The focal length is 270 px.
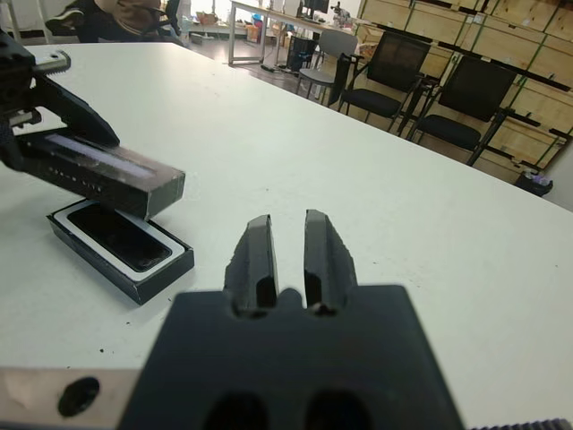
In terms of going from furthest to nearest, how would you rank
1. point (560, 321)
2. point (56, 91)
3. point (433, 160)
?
point (433, 160)
point (560, 321)
point (56, 91)

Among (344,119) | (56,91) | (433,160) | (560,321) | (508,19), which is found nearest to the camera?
(56,91)

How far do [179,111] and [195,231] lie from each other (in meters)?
0.305

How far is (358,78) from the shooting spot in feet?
7.625

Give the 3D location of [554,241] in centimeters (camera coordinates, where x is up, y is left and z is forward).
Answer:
(-1.7, -38.2, 38.5)

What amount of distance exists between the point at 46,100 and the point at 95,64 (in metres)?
0.490

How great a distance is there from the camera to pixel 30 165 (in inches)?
7.73

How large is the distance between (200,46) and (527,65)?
3.579 metres

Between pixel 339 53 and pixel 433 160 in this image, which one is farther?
pixel 339 53

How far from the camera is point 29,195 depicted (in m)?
0.244

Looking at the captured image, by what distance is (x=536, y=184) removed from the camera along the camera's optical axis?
76.62 inches

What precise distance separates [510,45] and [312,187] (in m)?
2.444

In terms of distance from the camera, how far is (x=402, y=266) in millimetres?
276

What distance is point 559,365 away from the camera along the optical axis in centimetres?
22.2

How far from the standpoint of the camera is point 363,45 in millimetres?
2237

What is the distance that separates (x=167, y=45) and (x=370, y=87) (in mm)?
1943

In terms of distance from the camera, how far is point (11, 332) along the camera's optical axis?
15.7 cm

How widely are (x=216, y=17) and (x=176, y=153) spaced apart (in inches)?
172.18

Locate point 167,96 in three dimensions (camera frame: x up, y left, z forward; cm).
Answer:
(25.3, 24.2, 50.2)

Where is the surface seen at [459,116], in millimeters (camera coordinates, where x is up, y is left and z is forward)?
(893, -1295, 2092)

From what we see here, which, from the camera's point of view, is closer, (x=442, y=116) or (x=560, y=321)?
(x=560, y=321)

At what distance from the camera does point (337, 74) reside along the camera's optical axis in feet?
6.911

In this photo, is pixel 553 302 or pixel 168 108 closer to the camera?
pixel 553 302
